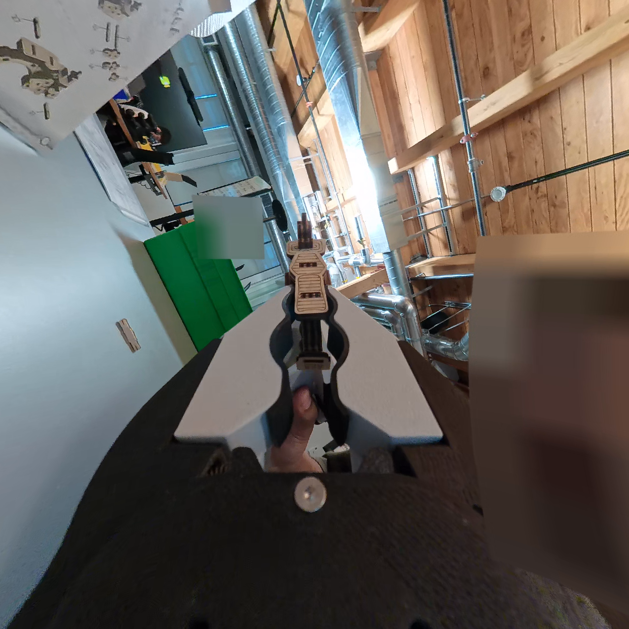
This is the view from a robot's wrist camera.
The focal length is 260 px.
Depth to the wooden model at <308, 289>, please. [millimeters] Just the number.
125
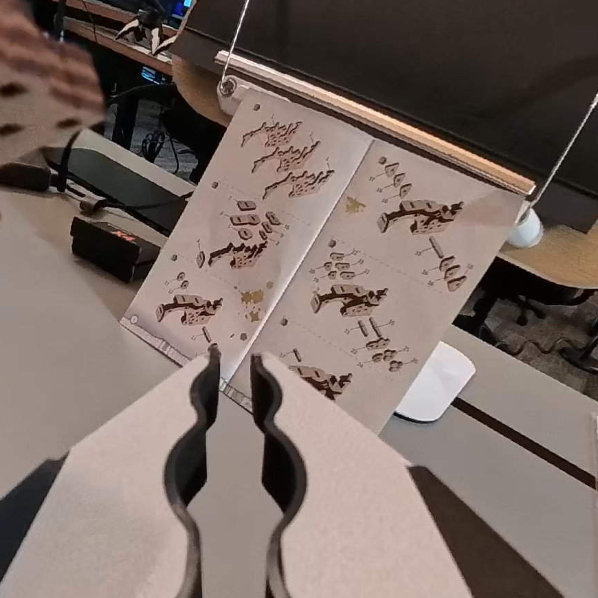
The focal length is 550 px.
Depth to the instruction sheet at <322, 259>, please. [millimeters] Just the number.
323
